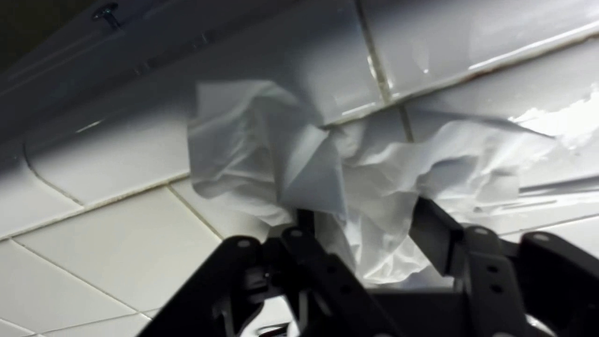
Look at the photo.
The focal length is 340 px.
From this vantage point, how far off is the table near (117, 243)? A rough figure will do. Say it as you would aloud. Twenty centimetres
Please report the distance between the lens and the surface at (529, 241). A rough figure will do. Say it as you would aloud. Twelve centimetres
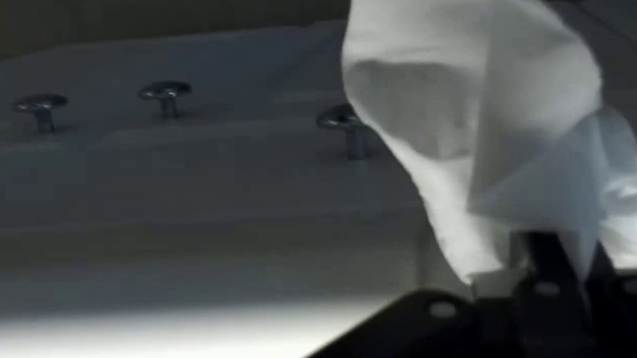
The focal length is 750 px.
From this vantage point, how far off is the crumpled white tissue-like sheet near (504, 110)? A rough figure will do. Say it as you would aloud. Fourteen centimetres
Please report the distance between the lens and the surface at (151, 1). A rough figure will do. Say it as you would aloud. One hundred twelve centimetres
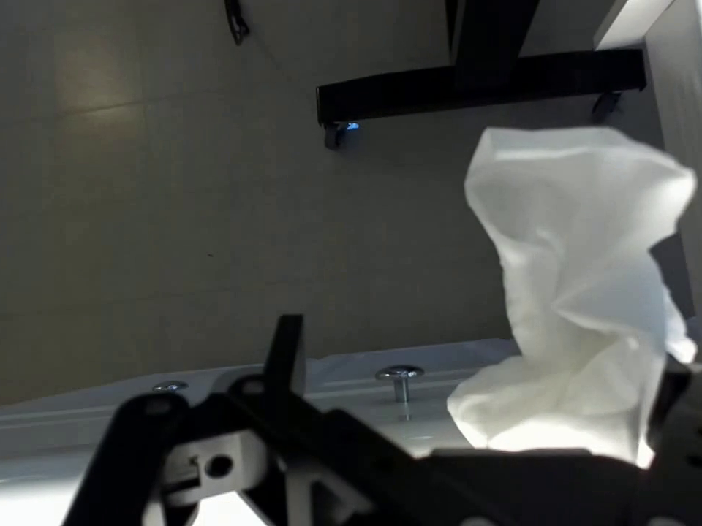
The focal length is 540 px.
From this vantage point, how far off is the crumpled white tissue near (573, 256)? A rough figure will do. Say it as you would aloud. Fourteen centimetres
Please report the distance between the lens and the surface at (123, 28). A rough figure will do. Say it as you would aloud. One hundred twenty-nine centimetres
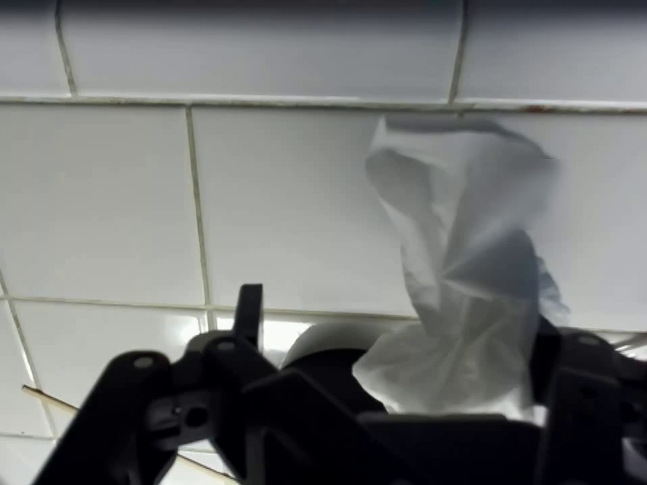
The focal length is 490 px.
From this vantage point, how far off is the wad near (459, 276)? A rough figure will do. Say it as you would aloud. Nineteen centimetres
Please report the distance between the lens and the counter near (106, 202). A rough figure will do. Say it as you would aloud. Twenty-three centimetres
